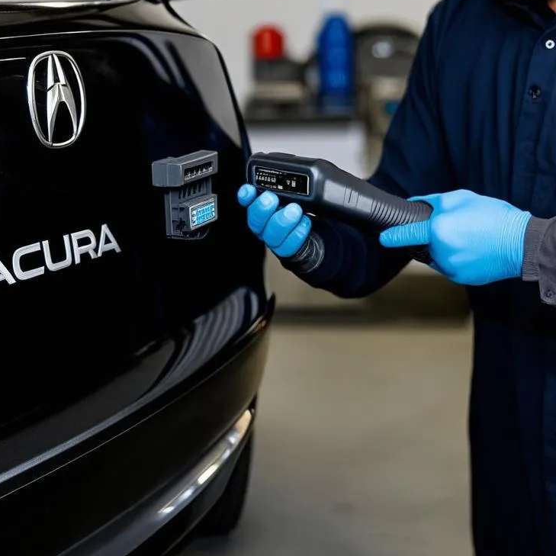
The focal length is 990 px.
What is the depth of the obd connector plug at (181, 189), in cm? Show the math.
Edges: (189, 153), (189, 239)
Physical size ~ 11.2 cm
Size in the image = 239 - 153 = 86 px
Depth = focal length * physical size / size in the image = 990 * 11.2 / 86 = 128.9 cm
